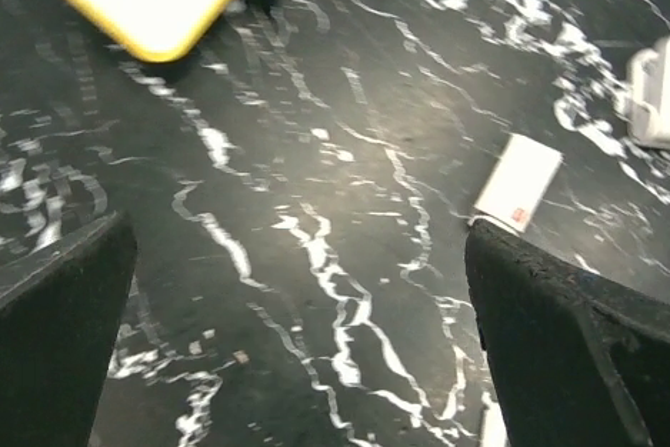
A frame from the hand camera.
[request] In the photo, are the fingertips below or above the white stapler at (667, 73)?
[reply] below
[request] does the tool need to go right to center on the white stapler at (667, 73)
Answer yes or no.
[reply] yes
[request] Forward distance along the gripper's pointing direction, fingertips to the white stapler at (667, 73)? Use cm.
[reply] ~17.3 centimetres
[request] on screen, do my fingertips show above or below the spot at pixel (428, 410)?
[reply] above
